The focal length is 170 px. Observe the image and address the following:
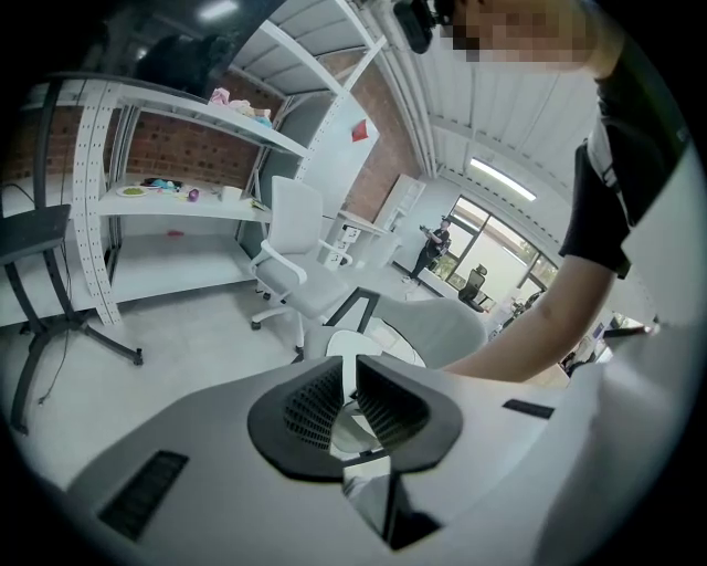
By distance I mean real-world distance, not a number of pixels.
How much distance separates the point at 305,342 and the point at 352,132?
1.330 meters

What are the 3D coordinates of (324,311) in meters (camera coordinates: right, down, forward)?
(-0.139, 0.171, 0.854)

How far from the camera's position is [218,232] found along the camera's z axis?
4.010ft

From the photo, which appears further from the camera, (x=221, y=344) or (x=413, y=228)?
(x=413, y=228)

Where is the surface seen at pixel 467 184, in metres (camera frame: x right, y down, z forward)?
(2.964, -2.395, 3.380)

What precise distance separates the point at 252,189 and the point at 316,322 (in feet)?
3.968

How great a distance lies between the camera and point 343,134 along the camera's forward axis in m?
0.913

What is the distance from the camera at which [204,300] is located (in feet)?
2.878

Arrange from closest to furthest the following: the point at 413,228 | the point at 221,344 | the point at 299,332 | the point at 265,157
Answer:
1. the point at 221,344
2. the point at 299,332
3. the point at 265,157
4. the point at 413,228

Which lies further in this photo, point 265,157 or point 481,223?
point 481,223

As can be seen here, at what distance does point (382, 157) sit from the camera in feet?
7.615

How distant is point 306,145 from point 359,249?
6.018ft

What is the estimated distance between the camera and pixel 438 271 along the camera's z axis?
4.269 m

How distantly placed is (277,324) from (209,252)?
73.0 centimetres

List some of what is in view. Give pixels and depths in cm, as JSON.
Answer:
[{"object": "chair", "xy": [453, 326], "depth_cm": 59.0}]

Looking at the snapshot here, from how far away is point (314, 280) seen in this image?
0.983 metres

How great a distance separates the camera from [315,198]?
102.7 cm

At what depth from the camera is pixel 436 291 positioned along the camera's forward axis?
4.189 meters
